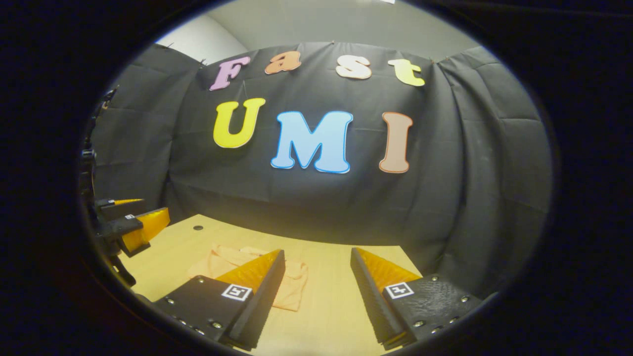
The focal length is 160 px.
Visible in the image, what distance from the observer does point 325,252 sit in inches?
22.79

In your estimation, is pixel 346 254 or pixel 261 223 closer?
pixel 346 254

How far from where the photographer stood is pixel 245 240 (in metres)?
0.586

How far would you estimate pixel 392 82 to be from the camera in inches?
22.81

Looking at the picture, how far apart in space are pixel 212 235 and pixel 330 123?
0.766 metres

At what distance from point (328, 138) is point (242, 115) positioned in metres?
0.463

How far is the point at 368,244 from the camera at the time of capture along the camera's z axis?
2.185 ft

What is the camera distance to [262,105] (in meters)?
0.662

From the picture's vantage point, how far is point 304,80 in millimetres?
635

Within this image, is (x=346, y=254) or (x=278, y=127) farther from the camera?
(x=278, y=127)

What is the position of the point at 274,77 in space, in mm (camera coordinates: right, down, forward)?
(-232, -643, 651)

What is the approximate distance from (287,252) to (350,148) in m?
0.540

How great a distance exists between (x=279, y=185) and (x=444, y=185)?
31.12 inches

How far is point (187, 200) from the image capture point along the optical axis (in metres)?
0.717

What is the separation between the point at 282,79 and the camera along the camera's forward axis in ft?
2.124

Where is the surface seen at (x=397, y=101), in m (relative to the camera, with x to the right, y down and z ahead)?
(0.382, -0.438, 0.587)

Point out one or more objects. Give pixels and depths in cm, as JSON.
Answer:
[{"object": "table", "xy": [336, 277], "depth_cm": 42.7}]
